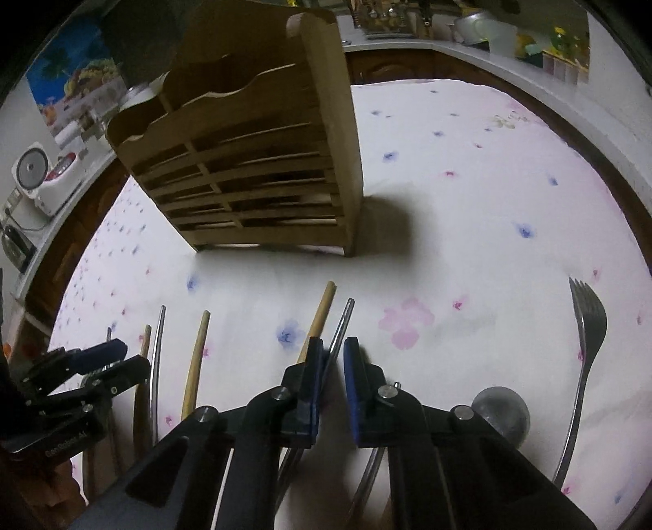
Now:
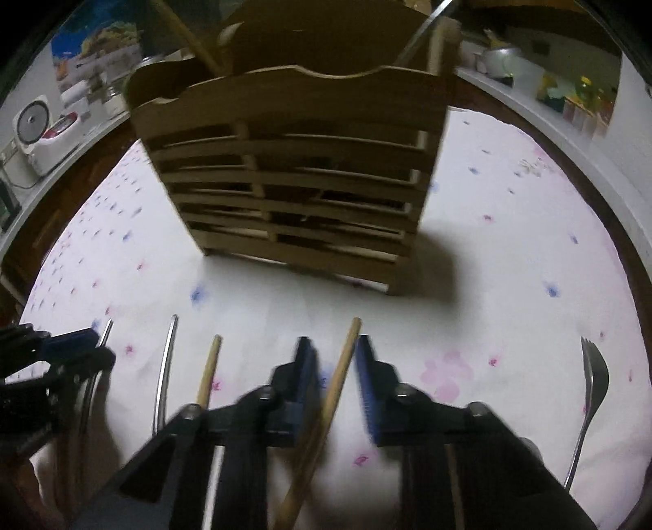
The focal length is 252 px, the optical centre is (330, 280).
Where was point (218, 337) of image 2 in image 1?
[207, 312]
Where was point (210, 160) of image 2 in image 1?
[179, 173]
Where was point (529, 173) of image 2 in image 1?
[502, 127]
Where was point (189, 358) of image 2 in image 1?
[186, 335]
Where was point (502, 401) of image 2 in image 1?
[471, 346]
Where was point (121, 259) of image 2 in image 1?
[132, 270]
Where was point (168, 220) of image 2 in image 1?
[167, 230]
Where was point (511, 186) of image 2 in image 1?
[479, 141]
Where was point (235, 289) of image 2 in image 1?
[220, 273]
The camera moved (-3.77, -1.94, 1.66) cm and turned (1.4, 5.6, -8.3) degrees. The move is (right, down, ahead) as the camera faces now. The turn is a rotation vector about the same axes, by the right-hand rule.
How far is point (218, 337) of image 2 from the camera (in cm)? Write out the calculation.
Match in image 1: (207, 312)
Lens distortion: too large to triangulate
Estimated depth ≈ 13.0 cm
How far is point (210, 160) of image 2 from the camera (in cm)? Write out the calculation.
Match in image 1: (179, 173)
Lens distortion: too large to triangulate
Estimated depth ≈ 10.2 cm
